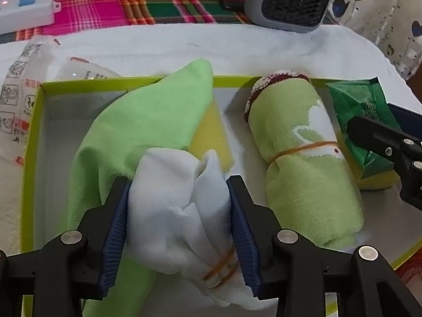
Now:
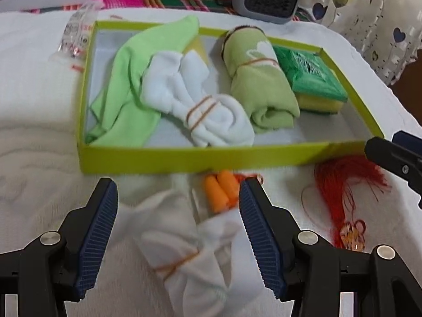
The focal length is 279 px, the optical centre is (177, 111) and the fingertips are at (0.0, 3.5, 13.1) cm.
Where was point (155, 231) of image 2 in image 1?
out of view
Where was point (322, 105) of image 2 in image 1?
[378, 182]
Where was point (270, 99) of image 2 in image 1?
[335, 229]
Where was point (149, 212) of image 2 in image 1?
out of view
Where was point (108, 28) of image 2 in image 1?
[65, 92]
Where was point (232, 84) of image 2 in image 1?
[269, 177]
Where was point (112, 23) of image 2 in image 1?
[70, 84]
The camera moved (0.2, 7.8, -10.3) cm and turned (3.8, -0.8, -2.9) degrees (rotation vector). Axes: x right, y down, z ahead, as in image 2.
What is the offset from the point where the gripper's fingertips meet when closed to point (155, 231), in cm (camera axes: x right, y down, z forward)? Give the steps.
Same point in image 1: out of view, so can't triangulate
Depth by eye ≈ 13.8 cm
Right of the camera ≈ -1.1 cm
Down from the camera ≈ 6.3 cm
From the fingertips = (right, down, depth) − fingertips = (-1.1, 6.3, 13.8) − (0.0, 3.5, 13.1) = (-1.1, 2.8, 0.7) cm
Would closing now pinch that exact spot? no
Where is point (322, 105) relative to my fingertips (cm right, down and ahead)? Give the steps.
Same point in image 1: (378, 182)
Lens distortion: too large to triangulate
Depth by eye ≈ 25.5 cm
Right of the camera ≈ 14.8 cm
Down from the camera ≈ -0.7 cm
From the fingertips = (right, down, depth) − fingertips = (14.8, -0.7, 25.5) − (0.0, 3.5, 13.1) = (14.8, -4.2, 12.4) cm
Would closing now pinch that exact spot? no
